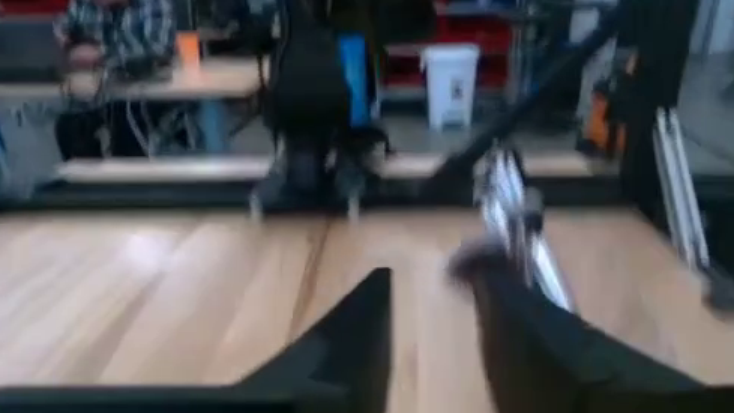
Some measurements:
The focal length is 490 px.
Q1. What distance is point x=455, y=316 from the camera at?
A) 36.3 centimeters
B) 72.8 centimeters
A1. A

